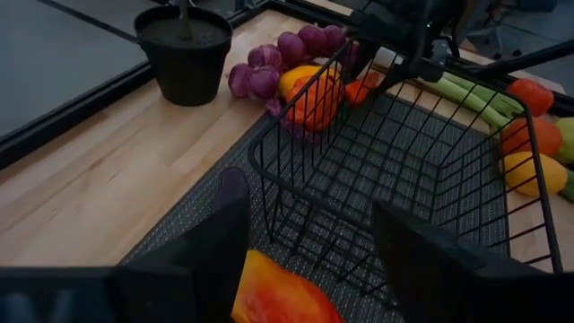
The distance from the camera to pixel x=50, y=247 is 9.9 inches.
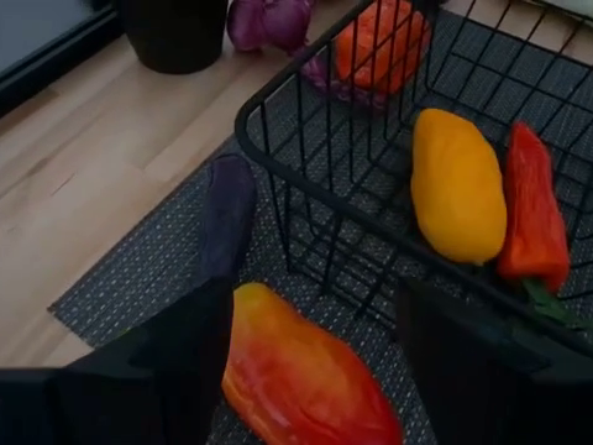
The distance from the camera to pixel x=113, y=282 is 9.6 inches.
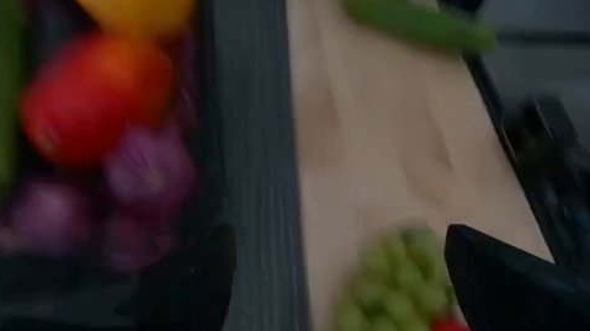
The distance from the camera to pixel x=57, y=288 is 9.9 inches.
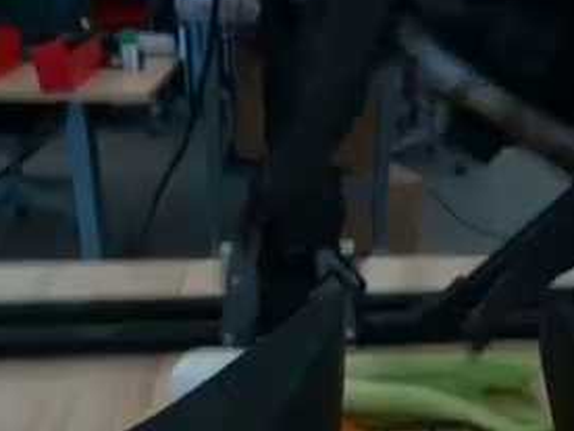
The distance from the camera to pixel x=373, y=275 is 29.4 inches.
